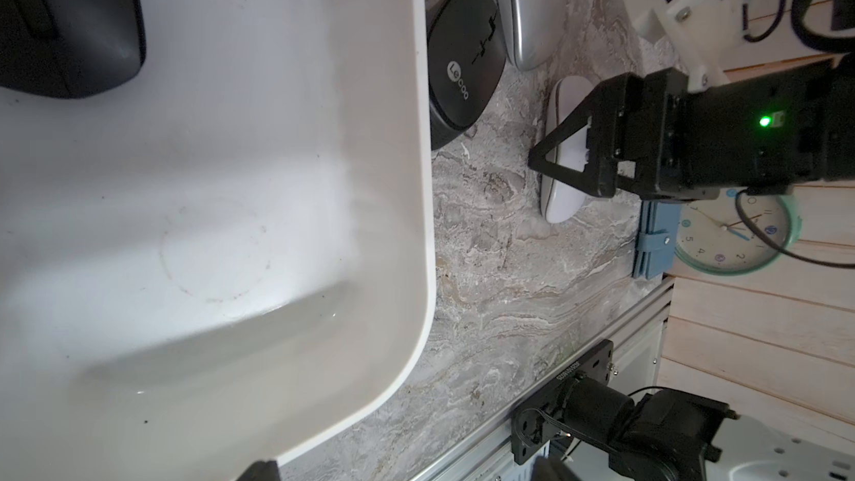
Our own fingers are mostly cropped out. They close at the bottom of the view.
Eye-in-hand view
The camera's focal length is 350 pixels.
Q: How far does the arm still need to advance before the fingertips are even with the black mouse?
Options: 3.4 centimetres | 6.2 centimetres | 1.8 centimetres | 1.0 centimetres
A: 6.2 centimetres
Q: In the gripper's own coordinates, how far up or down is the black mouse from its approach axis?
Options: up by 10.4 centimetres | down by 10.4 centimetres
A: up by 10.4 centimetres
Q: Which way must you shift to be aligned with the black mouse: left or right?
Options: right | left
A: left
